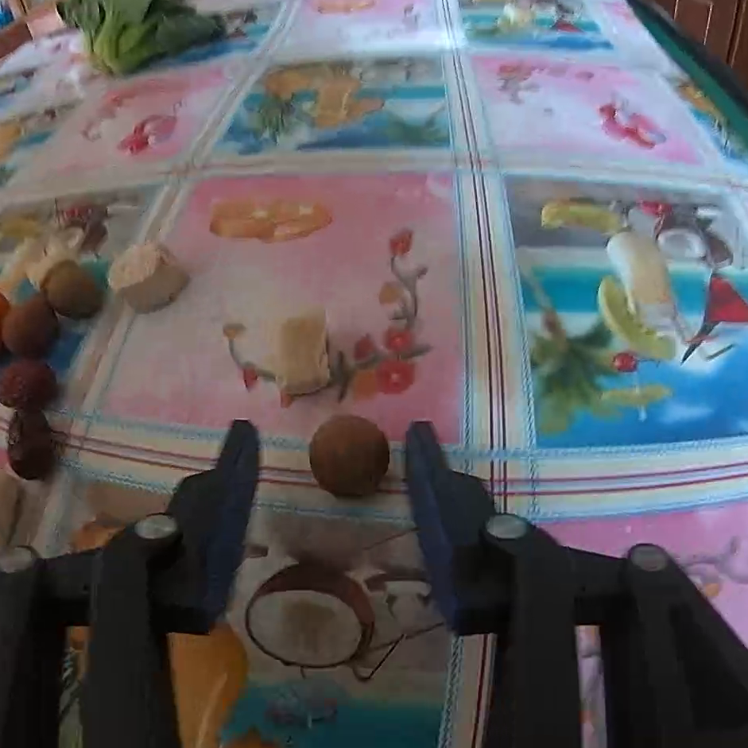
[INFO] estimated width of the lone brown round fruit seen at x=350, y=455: 0.9 in
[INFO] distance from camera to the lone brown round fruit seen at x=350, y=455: 4.7 in
